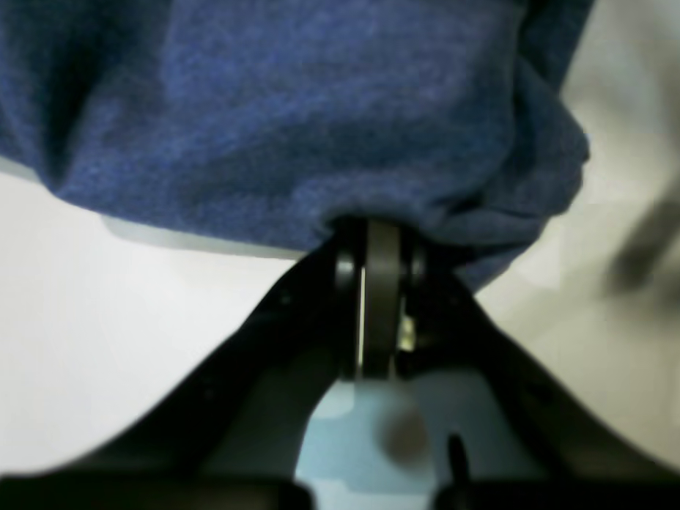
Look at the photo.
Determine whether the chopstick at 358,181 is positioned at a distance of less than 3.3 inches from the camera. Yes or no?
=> I can't answer that: there isn't a chopstick in the photo.
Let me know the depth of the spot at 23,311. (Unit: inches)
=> The z-distance from the camera to the spot at 23,311 is 5 inches.
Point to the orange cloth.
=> This photo doesn't show any orange cloth.
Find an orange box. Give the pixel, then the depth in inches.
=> I can't spot any orange box.
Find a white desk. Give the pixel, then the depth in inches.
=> 14,323, 5 inches
